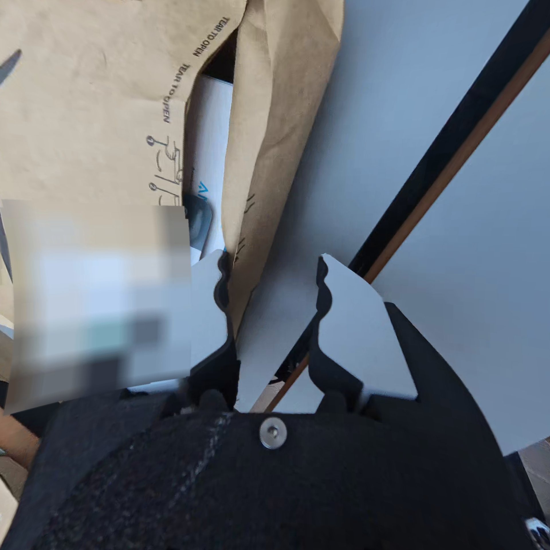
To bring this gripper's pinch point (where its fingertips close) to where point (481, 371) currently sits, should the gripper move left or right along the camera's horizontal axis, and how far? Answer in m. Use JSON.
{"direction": "right", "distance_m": 0.142}

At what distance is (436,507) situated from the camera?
0.131ft

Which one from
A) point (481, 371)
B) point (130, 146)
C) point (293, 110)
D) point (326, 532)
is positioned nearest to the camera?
point (326, 532)

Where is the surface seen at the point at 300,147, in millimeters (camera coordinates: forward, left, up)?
(117, -13, 65)

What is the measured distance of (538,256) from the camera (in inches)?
4.95

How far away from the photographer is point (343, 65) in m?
0.124

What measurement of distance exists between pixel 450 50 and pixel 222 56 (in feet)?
0.377

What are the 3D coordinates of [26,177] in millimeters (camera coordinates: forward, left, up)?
(149, 160, 63)

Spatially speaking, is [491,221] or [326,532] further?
[491,221]

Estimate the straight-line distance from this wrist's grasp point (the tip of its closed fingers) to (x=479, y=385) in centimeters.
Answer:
17.1

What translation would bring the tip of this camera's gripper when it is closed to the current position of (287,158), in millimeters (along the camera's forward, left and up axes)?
(-30, -7, 46)

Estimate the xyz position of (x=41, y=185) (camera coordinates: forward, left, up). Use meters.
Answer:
(0.148, 0.149, 0.057)

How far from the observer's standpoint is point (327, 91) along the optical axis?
13.1 centimetres

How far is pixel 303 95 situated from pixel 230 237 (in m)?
0.072

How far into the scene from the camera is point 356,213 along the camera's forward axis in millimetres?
150

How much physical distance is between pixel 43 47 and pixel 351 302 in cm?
20.8

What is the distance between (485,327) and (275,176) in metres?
0.162

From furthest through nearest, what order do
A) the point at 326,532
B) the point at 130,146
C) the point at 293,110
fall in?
the point at 130,146 → the point at 293,110 → the point at 326,532

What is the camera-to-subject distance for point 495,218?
0.126 metres

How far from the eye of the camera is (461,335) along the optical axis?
155 mm

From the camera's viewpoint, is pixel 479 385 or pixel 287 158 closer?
pixel 287 158

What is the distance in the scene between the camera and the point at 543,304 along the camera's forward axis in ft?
0.435

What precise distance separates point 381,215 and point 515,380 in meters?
0.142

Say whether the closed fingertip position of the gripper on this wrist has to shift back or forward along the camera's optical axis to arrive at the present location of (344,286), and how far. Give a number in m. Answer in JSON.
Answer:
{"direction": "back", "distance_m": 0.044}

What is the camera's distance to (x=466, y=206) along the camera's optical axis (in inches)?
5.07

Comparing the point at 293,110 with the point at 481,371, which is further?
the point at 481,371

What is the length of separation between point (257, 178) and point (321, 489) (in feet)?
0.354
